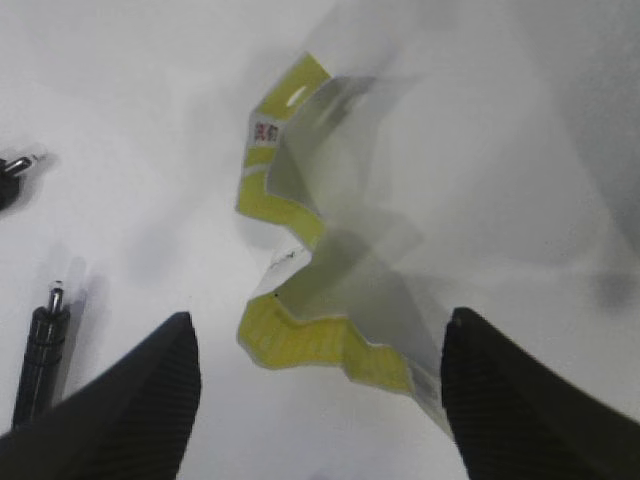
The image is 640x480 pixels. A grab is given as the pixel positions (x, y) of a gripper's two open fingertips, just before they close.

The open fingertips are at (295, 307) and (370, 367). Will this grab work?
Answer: No

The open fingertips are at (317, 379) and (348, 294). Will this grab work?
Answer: Yes

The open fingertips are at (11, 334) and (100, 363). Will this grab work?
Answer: Yes

